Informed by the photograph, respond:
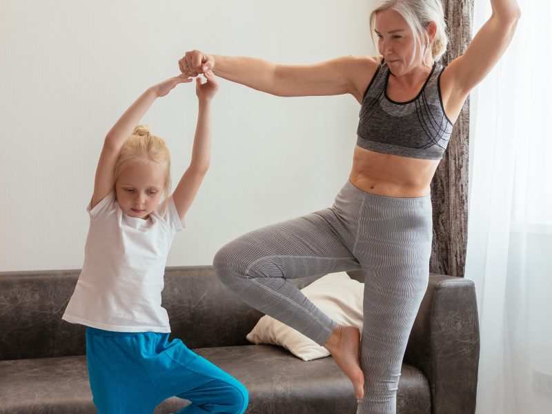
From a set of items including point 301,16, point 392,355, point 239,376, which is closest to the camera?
point 392,355

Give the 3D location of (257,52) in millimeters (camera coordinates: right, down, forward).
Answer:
(-94, -797, 3429)

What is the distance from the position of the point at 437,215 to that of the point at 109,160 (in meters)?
1.93

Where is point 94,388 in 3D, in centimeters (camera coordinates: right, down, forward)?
(-48, 48, 178)

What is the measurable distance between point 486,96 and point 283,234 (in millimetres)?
1572

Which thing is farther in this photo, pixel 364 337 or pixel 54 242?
pixel 54 242

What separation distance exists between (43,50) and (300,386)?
1862 mm

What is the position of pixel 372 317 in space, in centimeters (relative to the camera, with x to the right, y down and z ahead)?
(26, 30, 182)

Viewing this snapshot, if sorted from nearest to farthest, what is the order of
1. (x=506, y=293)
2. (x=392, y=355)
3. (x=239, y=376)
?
(x=392, y=355)
(x=239, y=376)
(x=506, y=293)

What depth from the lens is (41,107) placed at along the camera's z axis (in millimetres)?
2998

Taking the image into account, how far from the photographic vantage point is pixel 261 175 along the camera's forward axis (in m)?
3.44

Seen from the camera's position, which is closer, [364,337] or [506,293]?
[364,337]

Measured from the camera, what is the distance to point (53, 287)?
2734mm

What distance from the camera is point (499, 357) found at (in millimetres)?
2787

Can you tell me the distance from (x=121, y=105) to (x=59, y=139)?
32cm

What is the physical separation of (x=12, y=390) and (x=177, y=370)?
759mm

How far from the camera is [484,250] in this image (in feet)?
9.62

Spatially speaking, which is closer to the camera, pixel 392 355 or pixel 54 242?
pixel 392 355

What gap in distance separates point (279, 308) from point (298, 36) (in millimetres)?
2096

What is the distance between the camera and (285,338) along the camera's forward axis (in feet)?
8.92

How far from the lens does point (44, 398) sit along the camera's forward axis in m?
2.15

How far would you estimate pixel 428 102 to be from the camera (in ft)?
5.80

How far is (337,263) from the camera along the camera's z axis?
183 cm
